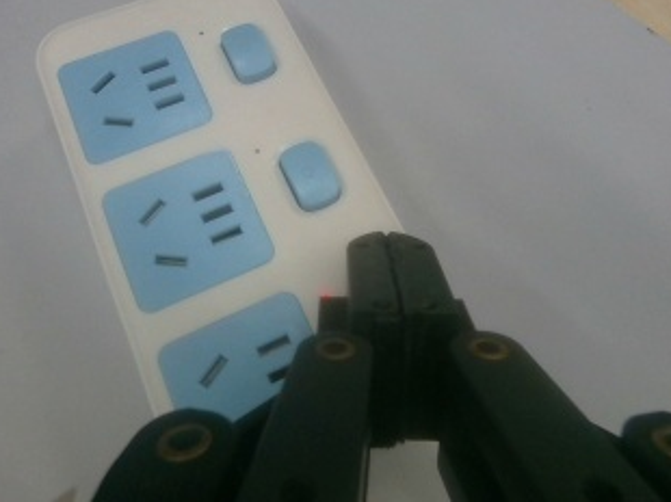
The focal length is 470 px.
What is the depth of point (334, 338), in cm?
7.5
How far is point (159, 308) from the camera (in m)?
0.110
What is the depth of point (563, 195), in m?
0.157
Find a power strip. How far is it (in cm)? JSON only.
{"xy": [230, 193], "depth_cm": 12.0}
